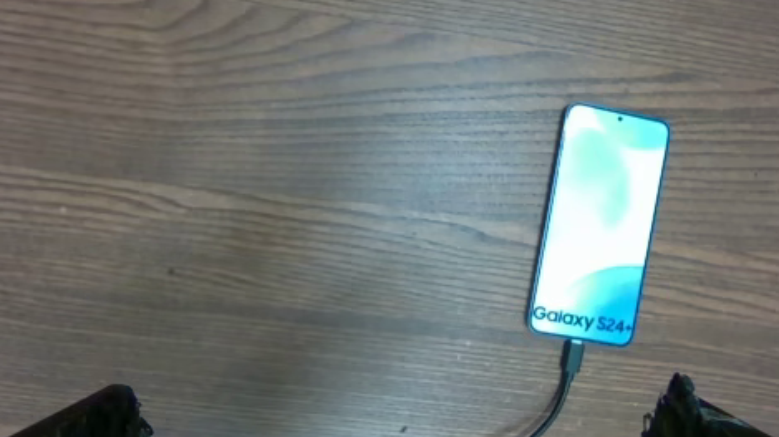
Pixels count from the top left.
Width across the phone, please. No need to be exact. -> roughly 8 cm
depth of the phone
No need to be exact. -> roughly 36 cm
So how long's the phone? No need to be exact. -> roughly 16 cm
